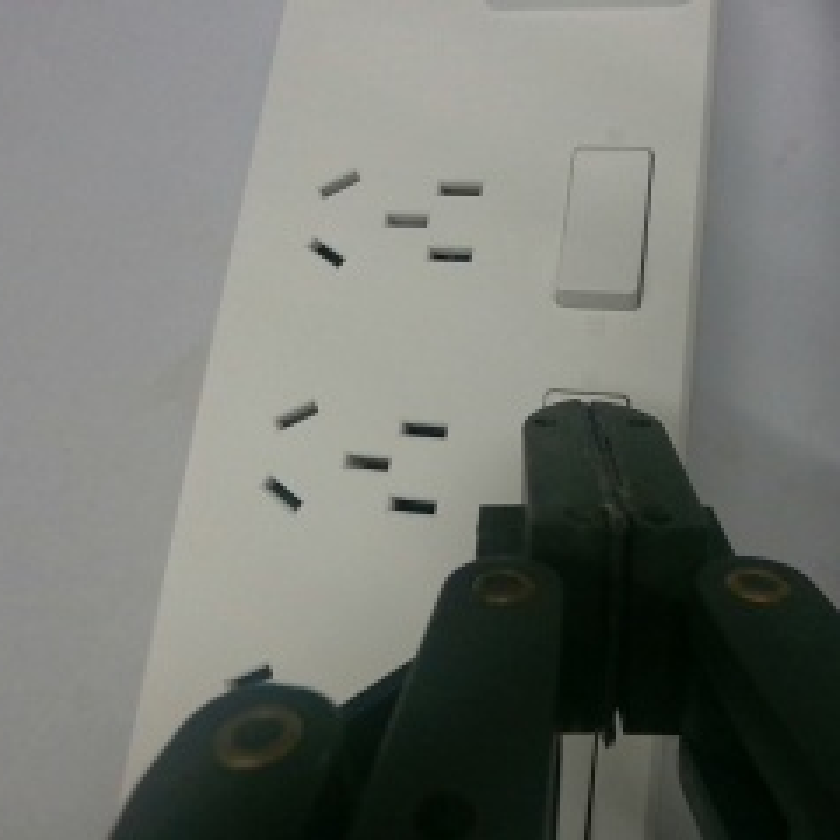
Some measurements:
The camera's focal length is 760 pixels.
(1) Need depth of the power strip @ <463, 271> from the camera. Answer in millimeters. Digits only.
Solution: 131
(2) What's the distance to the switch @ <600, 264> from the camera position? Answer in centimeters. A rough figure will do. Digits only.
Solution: 13
